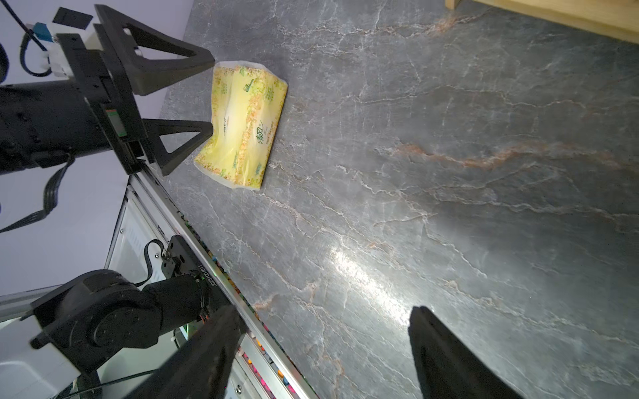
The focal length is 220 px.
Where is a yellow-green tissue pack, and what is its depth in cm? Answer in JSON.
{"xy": [249, 92], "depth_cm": 24.4}
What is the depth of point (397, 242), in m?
0.20
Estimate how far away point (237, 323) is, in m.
0.09
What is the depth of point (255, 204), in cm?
28.2
